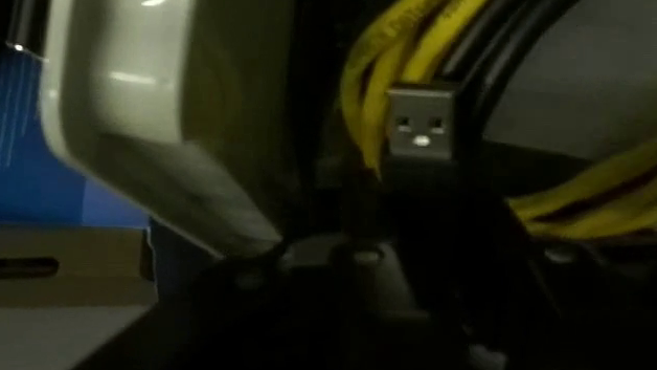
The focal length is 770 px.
Operator: Is it the box wall seen at <134, 18> or the metal USB plug seen at <422, 122> that's farther from the camera? Return JSON.
Robot: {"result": "metal USB plug"}
Operator: What is the Euclidean distance between the surface at <68, 226> and the surface at <496, 47> (inches)? Roughly is fine. Return JSON.
Robot: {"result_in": 8}
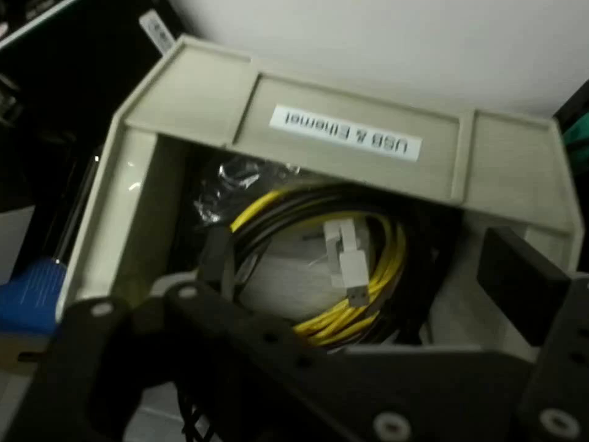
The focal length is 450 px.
Operator: Is it the surface at <394, 178> or the surface at <75, 318> that's farther from the camera? Return JSON.
Robot: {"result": "surface at <394, 178>"}
Operator: What is the Euclidean distance between the surface at <75, 318> and the surface at <239, 128> (inches)? Roughly is fine. Return JSON.
Robot: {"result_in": 4}
